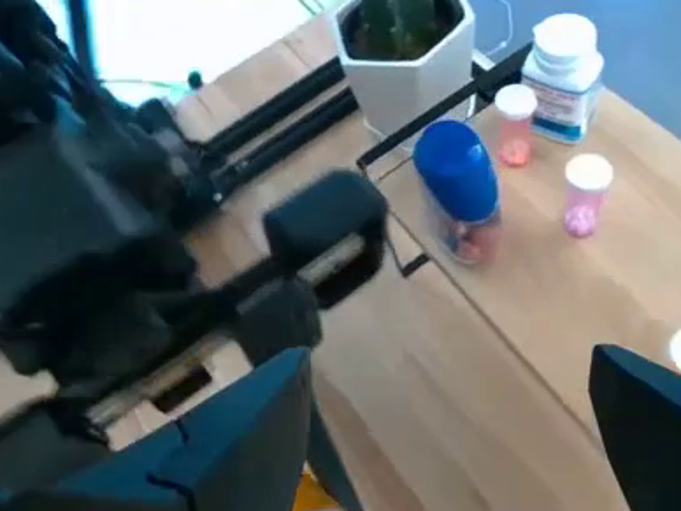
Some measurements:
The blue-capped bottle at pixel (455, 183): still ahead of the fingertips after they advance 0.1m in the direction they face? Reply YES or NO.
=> YES
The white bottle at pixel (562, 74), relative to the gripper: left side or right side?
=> Confirmed: right.
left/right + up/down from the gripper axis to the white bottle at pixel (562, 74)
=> Go 92mm to the right and 46mm up.
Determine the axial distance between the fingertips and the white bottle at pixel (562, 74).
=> It's 302mm.
